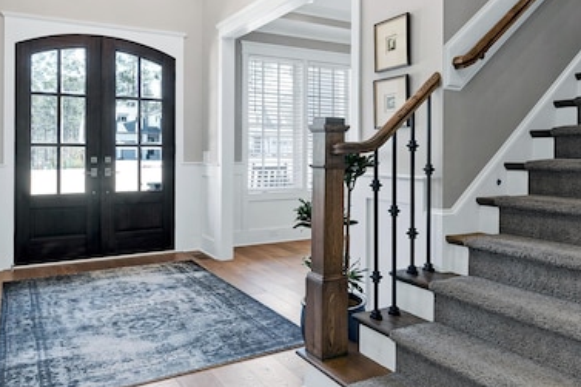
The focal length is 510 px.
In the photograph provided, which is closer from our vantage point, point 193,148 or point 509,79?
point 509,79

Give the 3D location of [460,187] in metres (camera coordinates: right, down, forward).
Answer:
(0.93, -0.04, 2.73)

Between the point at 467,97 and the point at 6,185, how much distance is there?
4.50 m

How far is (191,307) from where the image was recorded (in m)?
3.88

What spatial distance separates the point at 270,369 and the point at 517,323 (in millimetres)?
1370

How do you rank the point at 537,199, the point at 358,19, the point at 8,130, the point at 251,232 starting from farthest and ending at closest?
1. the point at 251,232
2. the point at 8,130
3. the point at 358,19
4. the point at 537,199

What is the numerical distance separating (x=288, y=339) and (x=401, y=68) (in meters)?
1.80

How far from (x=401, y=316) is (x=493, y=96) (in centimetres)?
134

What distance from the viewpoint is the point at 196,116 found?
5.96 meters

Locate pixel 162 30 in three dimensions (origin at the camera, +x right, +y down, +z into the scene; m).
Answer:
(-1.44, -1.86, 5.71)

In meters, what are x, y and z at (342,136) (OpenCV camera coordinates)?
(0.26, -0.28, 2.46)

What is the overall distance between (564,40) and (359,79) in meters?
1.30

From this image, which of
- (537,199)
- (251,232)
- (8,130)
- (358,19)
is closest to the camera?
(537,199)

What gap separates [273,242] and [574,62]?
426 centimetres

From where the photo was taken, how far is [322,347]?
248 cm

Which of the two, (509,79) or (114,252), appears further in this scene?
(114,252)

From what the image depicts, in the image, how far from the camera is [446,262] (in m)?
2.67

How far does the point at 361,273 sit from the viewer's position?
3.16m

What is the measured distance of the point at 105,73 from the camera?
5455 millimetres

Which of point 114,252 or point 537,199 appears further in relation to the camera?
point 114,252

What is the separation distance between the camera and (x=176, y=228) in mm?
5945

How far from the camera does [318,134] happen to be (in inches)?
97.4

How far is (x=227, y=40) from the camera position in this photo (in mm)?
5347
